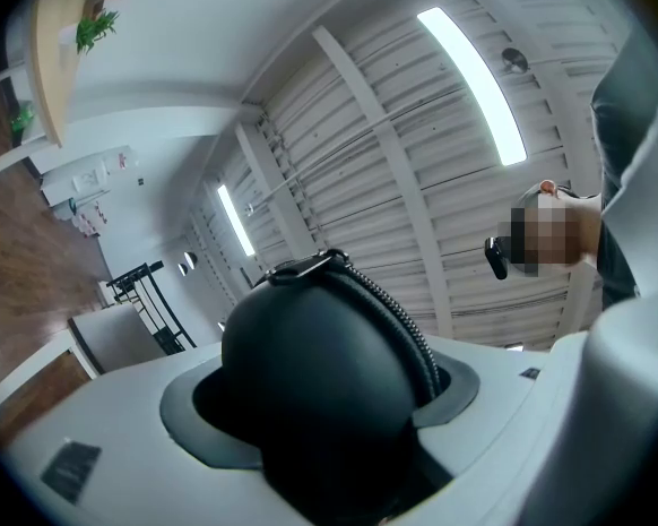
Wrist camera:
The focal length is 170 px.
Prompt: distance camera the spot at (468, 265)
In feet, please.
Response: ~5.2 ft

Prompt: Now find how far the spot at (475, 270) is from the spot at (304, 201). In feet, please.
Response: ~7.7 ft

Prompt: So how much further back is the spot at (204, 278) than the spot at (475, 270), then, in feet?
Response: ~15.1 ft

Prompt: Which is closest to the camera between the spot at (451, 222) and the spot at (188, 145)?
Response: The spot at (451, 222)

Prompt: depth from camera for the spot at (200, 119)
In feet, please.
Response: ~4.4 ft

